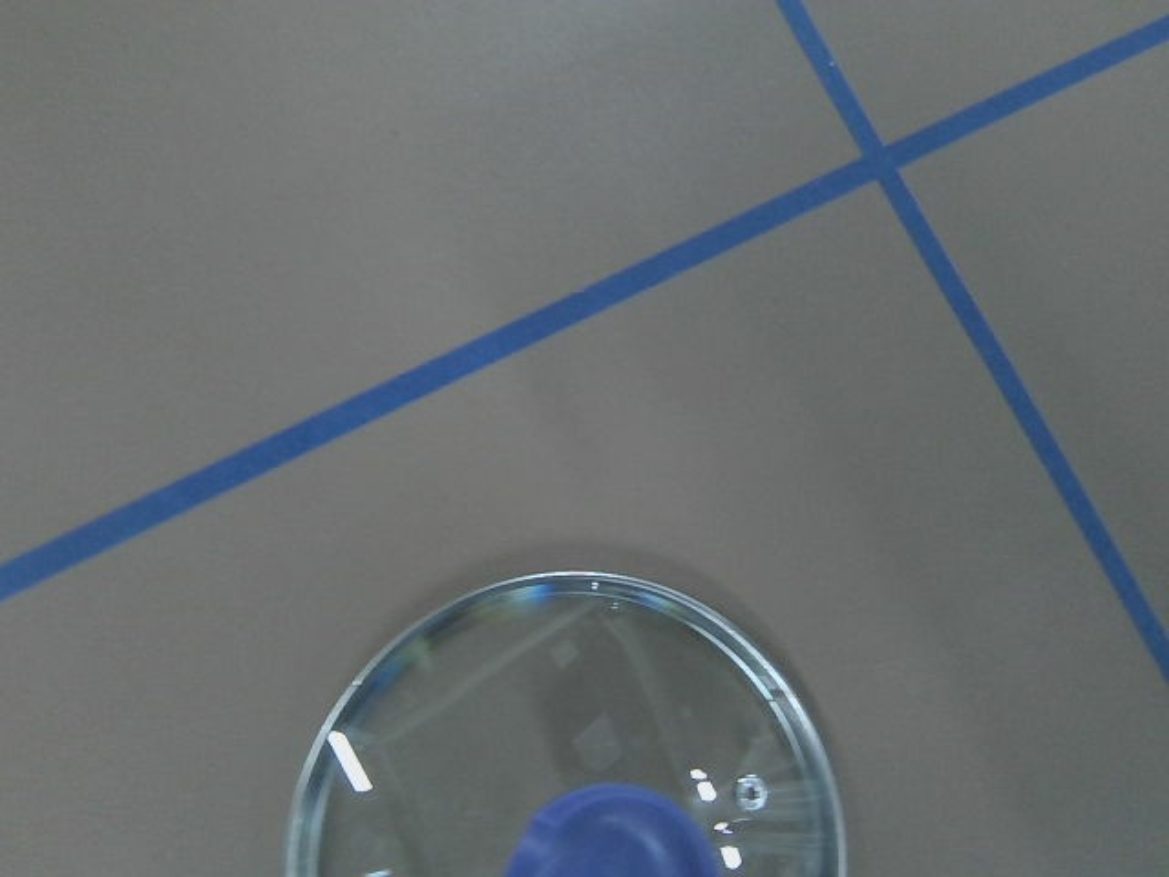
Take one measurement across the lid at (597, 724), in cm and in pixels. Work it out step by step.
Actual span ≈ 16.6 cm
Edge pixels: (326, 724), (810, 724)
Span in the image = 810 - 326 = 484 px
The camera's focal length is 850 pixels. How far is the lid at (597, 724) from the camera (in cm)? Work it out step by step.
Distance from the camera = focal length × actual span / span in the image = 850 × 16.6 / 484 = 29.2 cm
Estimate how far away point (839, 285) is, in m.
0.324
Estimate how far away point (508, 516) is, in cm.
29.1
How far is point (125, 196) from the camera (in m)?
0.287
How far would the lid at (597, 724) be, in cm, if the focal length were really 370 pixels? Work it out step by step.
Distance from the camera = focal length × actual span / span in the image = 370 × 16.6 / 484 = 12.7 cm
